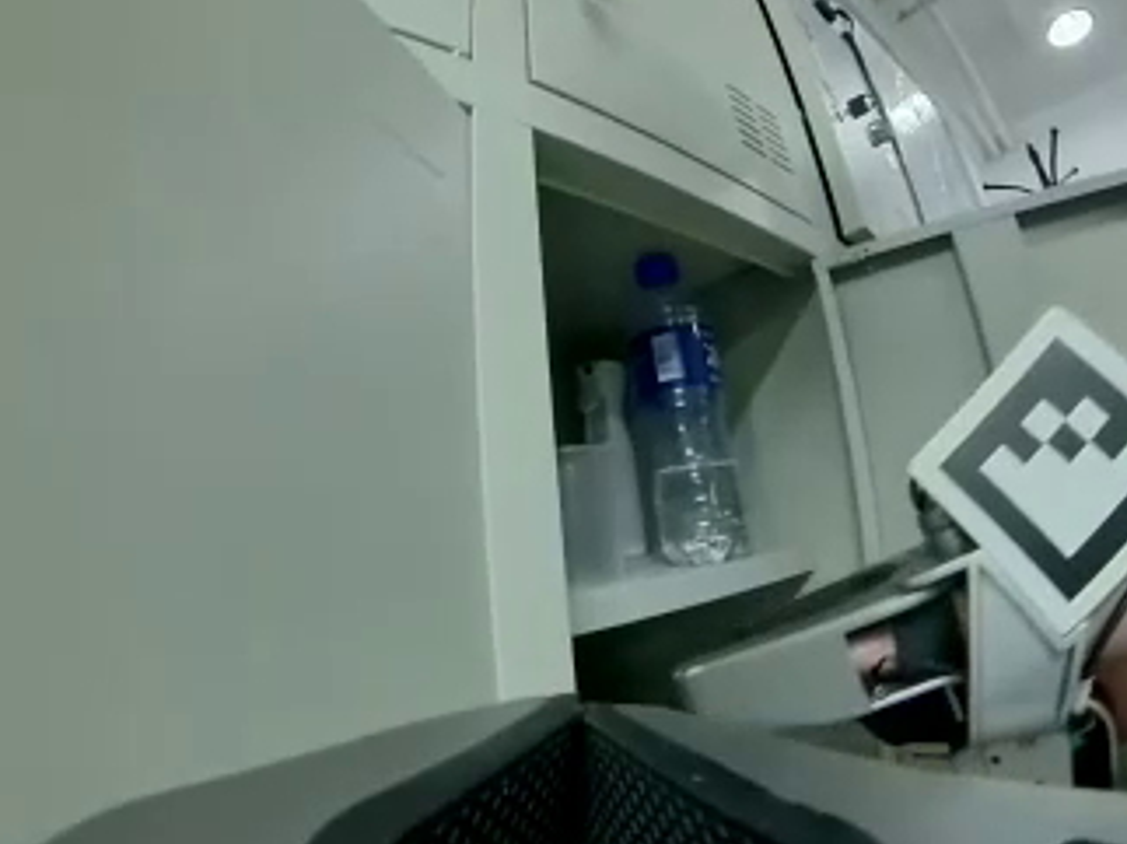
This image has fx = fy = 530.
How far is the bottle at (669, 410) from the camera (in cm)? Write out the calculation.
Real size ≈ 6.2 cm
Opposite edges: (635, 416), (721, 402)
Size in the image = sqrt((721 - 635)^2 + (416 - 402)^2) = 87 px
Depth = focal length * real size / size in the image = 530 * 6.2 / 87 = 37.8 cm
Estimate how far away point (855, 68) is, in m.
0.627
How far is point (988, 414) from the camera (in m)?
0.124
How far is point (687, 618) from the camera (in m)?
0.487
